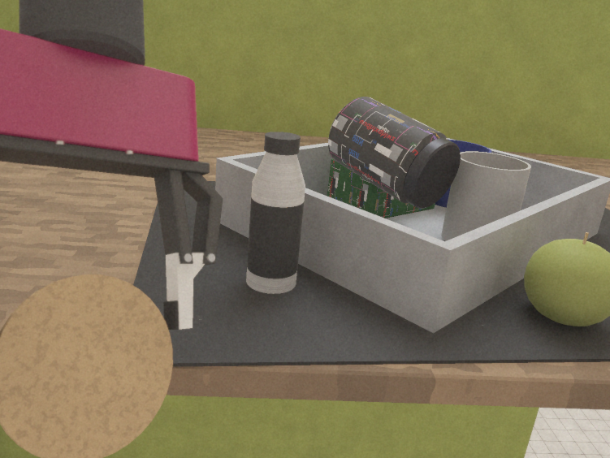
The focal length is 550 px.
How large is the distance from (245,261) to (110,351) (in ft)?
0.94

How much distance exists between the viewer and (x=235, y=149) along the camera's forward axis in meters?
0.98

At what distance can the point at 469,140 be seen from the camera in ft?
3.85

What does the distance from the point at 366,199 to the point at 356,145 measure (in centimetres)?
9.2

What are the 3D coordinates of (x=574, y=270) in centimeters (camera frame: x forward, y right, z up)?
(45.4, 22.1, -3.4)

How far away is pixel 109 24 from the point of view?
0.26m

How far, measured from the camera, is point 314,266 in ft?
1.77

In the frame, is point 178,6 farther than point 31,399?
Yes

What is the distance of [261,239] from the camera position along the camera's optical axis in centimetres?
47.6

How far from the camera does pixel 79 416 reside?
0.826 ft

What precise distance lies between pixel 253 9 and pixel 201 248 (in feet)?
2.81

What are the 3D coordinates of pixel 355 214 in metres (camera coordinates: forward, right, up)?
(0.489, 0.045, 0.013)

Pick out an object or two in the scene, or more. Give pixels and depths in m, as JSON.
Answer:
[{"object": "jar", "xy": [394, 152], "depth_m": 0.569}, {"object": "coaster", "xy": [80, 369], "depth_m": 0.255}, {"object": "mug", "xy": [484, 192], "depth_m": 0.588}, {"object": "bottle", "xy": [276, 216], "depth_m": 0.465}]

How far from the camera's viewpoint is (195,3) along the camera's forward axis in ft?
3.40

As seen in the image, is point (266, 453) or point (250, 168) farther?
point (266, 453)

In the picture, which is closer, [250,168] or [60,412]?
[60,412]

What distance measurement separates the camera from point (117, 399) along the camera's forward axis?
26.5 cm

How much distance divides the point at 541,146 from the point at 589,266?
815 mm
